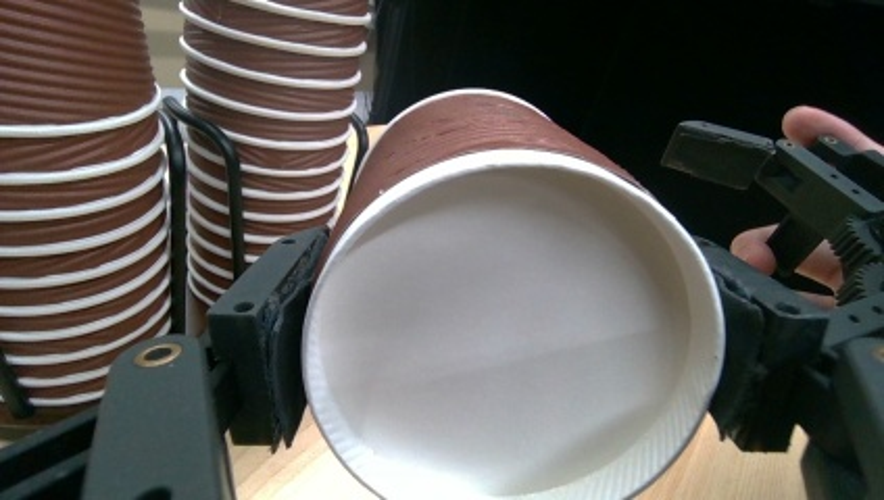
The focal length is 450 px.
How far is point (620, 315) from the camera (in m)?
0.08
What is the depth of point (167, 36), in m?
1.38
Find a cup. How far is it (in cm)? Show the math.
Position in the image: (513, 338)
Edge pixels: (313, 293), (716, 293)
Size in pixels = 716 - 313 = 403 px
Real size ≈ 6.4 cm
Depth = focal length × real size / size in pixels = 450 × 6.4 / 403 = 7.1 cm
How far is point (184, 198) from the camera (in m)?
0.20
